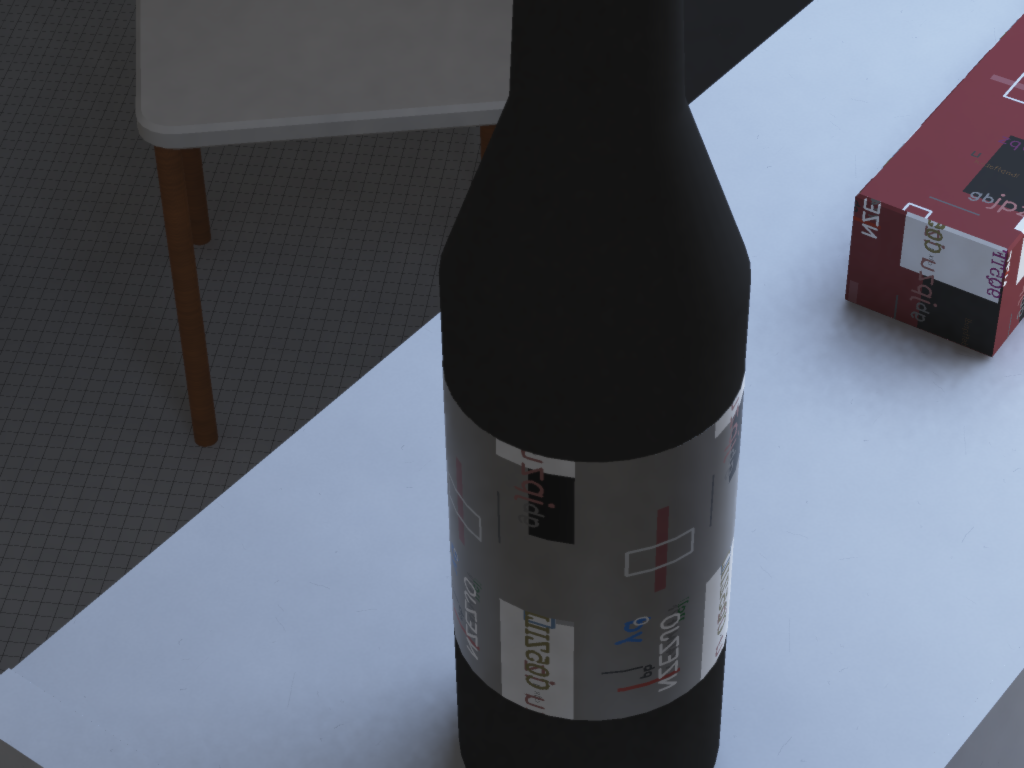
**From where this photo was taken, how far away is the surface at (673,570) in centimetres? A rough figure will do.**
49 centimetres

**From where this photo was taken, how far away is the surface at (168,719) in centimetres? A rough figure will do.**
56 centimetres

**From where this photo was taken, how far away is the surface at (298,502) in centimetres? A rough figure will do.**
62 centimetres

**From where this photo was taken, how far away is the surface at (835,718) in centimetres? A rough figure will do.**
56 centimetres

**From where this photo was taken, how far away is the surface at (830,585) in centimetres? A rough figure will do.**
59 centimetres

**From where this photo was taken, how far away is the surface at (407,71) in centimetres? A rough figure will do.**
261 centimetres

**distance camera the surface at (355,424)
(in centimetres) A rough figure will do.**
64 centimetres

